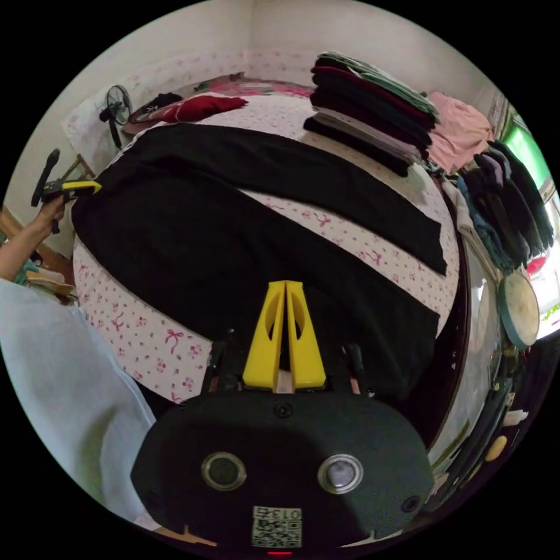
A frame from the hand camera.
Prompt: Find a bed. Give the pixel, then the depth in cm.
Response: (374, 257), 25 centimeters

Prompt: How far is it from pixel (275, 207) over to pixel (255, 162)? Use cm. Round it.
Response: About 13 centimeters apart.

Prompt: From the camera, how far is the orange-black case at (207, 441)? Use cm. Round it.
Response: I'd need a view that shows the orange-black case, and this one doesn't.

Prompt: how far is it pixel (136, 291) to pixel (227, 205)
Use cm. Round it.
Response: approx 20 centimeters

